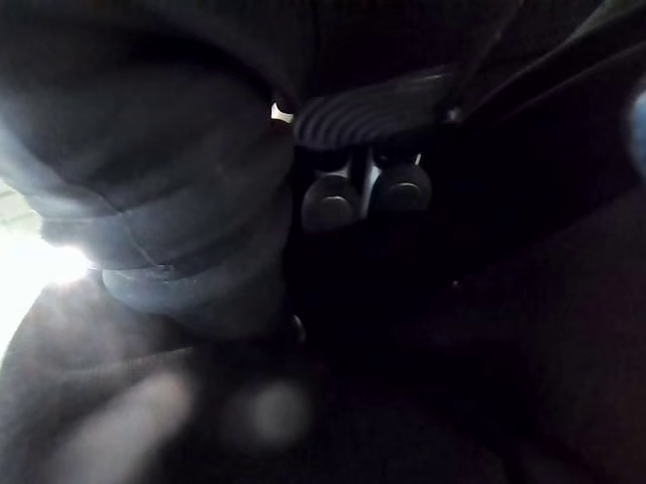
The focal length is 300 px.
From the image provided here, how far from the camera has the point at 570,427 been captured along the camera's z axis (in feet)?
0.249

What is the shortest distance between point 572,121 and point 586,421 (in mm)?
82

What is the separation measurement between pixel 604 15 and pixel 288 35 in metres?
0.119

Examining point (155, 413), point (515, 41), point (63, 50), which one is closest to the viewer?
point (63, 50)

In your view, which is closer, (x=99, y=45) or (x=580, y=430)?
(x=99, y=45)

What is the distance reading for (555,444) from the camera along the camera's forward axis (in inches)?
2.88

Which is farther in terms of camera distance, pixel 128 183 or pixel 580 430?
pixel 580 430

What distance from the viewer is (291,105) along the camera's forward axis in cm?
5.8

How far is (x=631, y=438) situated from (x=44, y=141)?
0.145m

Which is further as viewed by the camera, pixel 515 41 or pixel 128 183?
pixel 515 41

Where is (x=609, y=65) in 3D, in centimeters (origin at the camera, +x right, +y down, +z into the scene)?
(10.9, -7.0, 10.9)

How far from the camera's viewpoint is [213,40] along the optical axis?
6.2cm

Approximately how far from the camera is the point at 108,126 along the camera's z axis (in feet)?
0.190

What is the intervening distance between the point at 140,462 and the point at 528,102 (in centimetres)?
12.9

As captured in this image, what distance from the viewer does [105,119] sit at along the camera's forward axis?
0.187 ft

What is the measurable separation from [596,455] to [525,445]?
1.8cm

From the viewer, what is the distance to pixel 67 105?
0.173ft

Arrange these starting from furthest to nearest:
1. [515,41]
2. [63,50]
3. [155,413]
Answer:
[515,41]
[155,413]
[63,50]

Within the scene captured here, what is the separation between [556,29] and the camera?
109 millimetres

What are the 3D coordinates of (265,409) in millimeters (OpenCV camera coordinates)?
(-10, 33, 64)

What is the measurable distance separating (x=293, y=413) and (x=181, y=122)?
59mm

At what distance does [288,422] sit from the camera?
0.063 metres

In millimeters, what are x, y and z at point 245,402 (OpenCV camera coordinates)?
(-14, 32, 65)
